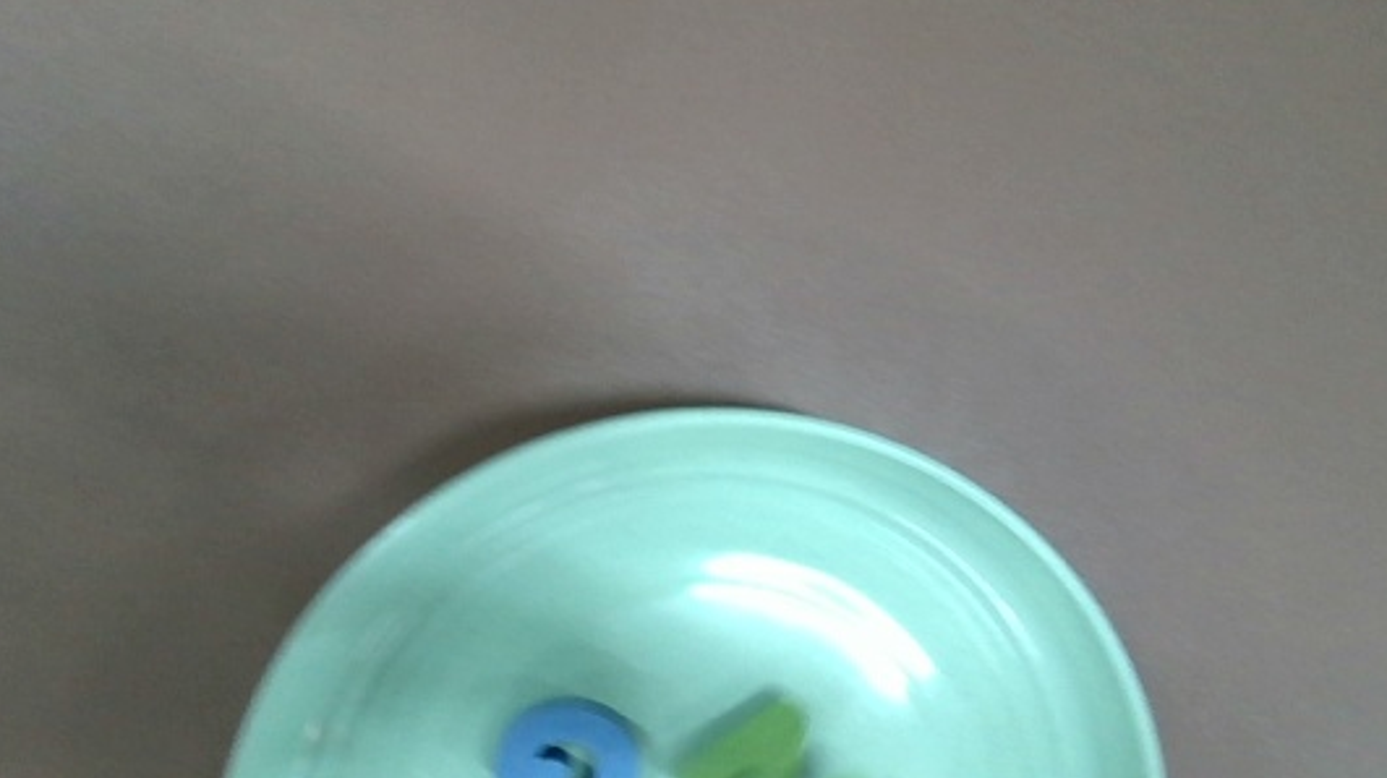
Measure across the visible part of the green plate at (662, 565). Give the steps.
True span ~ 19.4 cm
Opposite edges: (228, 771), (1161, 771)
Span in pixels = 1161 - 228 = 933 px
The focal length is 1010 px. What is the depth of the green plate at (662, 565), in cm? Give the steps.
Depth = focal length * true span / span in pixels = 1010 * 19.4 / 933 = 21.0 cm
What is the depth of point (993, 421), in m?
0.23
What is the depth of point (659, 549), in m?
0.21
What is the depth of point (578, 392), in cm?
21.7
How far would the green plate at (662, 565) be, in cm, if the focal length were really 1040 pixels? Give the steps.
Depth = focal length * true span / span in pixels = 1040 * 19.4 / 933 = 21.6 cm
